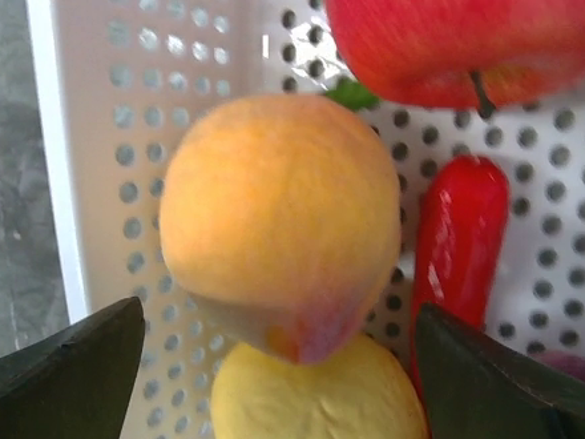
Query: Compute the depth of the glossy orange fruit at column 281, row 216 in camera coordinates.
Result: about 133 mm
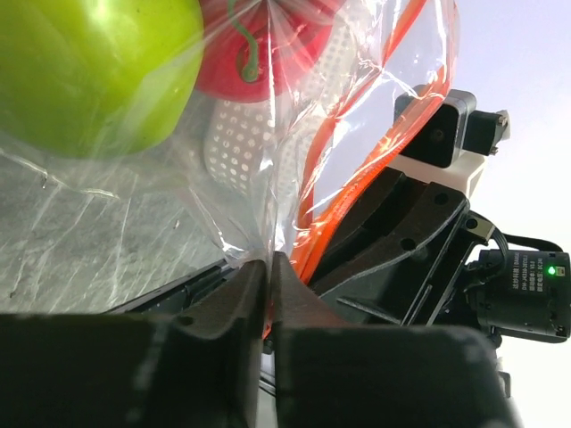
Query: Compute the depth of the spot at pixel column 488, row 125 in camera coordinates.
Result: about 198 mm
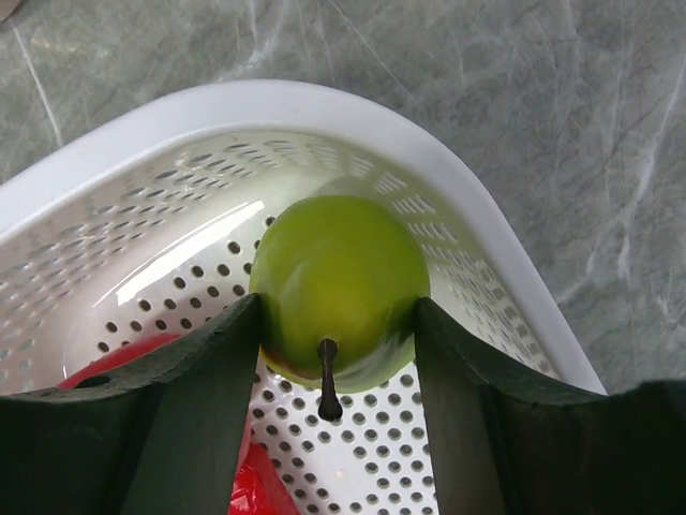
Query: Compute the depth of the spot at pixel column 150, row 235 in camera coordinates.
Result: about 182 mm
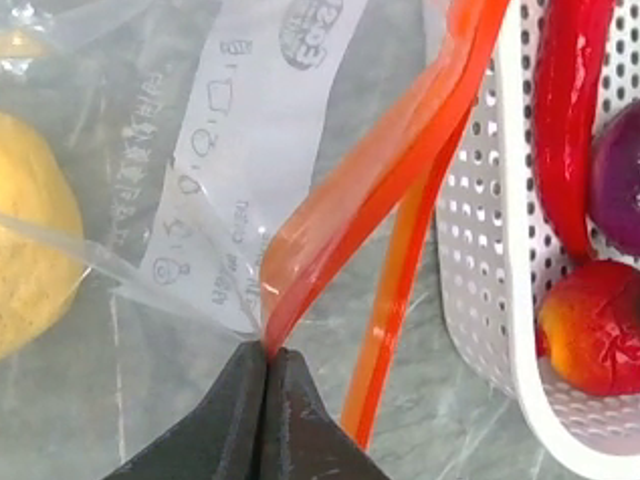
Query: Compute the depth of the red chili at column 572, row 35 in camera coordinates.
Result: about 370 mm
